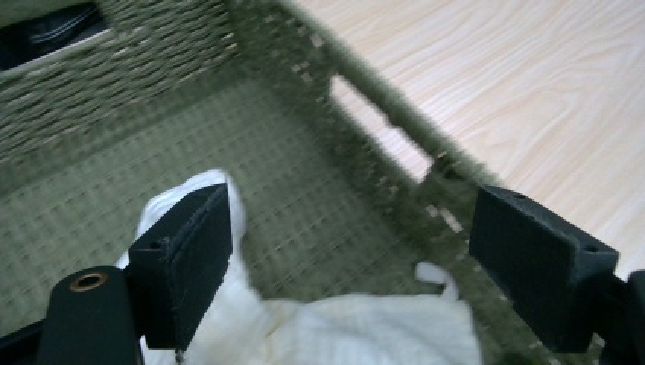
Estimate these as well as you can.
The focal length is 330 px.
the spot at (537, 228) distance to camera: 7.2 cm
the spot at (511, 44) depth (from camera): 34.1 cm
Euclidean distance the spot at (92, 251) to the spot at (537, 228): 27.0 cm
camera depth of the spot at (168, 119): 29.0 cm
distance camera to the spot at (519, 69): 32.4 cm
